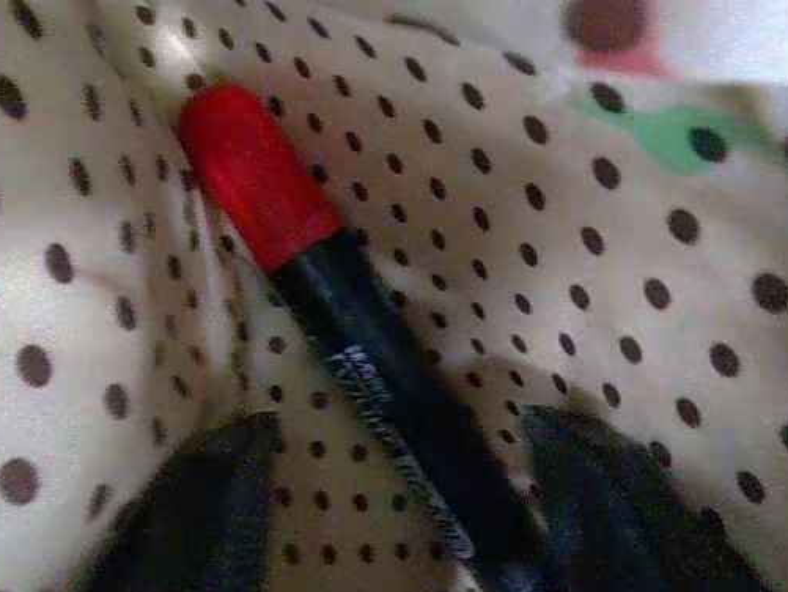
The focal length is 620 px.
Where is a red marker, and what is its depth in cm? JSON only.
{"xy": [351, 339], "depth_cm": 10.9}
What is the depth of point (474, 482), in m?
0.113
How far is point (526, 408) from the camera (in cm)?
10.6
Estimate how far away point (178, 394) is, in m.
0.091
